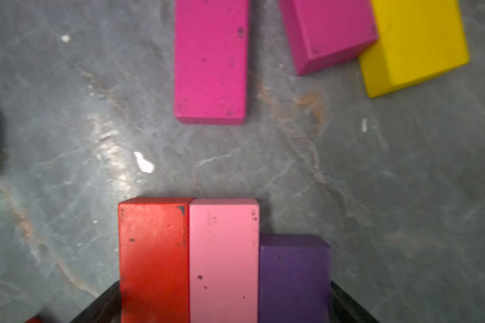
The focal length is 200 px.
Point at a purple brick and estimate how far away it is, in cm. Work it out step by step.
Position in the image: (293, 256)
Opposite edges: (259, 294), (329, 295)
Apparent span = sqrt((329 - 259)^2 + (295 - 294)^2) = 70 px
Actual span: about 2.9 cm
Distance = focal length * actual span / apparent span = 200 * 2.9 / 70 = 8.3 cm
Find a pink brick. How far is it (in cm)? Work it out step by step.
Position in the image: (225, 220)
Opposite edges: (189, 276), (258, 276)
Apparent span = 258 - 189 = 69 px
Actual span: about 2.8 cm
Distance = focal length * actual span / apparent span = 200 * 2.8 / 69 = 8.1 cm
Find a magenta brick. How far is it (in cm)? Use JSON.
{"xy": [331, 30], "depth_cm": 7.5}
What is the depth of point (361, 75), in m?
0.089
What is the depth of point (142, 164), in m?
0.095
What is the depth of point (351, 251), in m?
0.094
